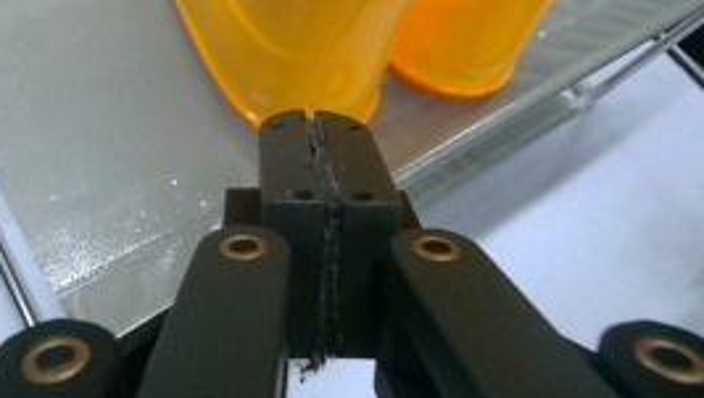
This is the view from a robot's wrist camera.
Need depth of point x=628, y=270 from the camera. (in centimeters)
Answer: 47 centimeters.
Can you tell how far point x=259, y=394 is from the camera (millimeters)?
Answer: Around 54 millimeters.
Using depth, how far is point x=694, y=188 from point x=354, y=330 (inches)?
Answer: 20 inches or so.
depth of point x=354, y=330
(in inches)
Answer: 4 inches, roughly.
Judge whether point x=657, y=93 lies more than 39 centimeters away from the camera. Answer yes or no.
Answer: Yes.
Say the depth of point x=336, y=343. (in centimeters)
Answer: The depth is 9 centimeters.
